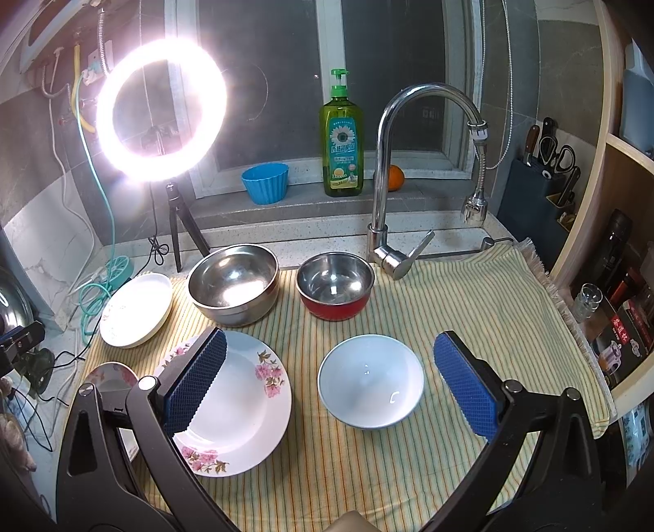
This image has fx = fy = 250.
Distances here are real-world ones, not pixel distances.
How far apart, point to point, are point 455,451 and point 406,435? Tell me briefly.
approx 6.7 centimeters

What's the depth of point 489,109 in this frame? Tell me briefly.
45.2 centimeters or so.

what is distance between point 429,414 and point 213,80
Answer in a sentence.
My estimate is 55.9 centimeters.

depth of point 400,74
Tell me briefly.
Around 48.9 centimeters.

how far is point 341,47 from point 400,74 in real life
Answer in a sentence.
It's about 16.6 centimeters.

